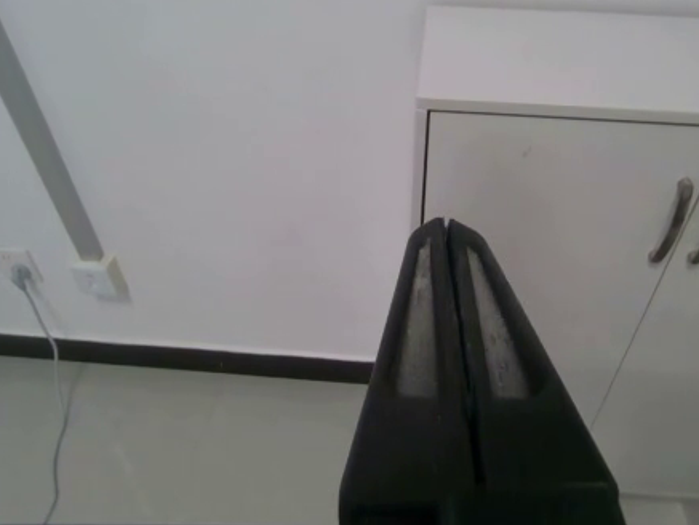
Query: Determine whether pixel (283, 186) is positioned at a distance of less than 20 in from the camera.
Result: no
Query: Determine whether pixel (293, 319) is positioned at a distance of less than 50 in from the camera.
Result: yes
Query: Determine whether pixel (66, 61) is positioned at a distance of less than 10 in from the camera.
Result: no
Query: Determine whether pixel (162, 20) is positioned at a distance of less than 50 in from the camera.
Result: yes
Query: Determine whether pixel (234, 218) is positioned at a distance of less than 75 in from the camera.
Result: yes
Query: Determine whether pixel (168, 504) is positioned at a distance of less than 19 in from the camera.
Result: no
